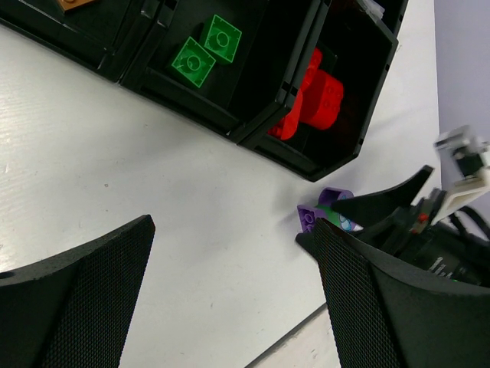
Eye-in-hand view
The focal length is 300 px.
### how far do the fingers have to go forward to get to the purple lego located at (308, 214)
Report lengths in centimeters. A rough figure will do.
That'd be 14 centimeters.

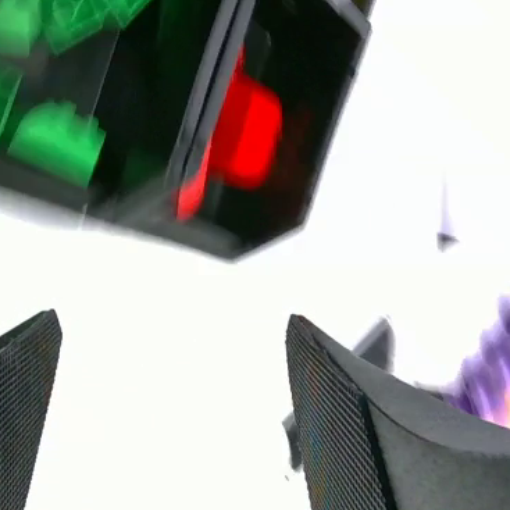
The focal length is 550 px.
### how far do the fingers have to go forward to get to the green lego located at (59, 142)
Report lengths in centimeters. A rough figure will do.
That'd be 13 centimeters.

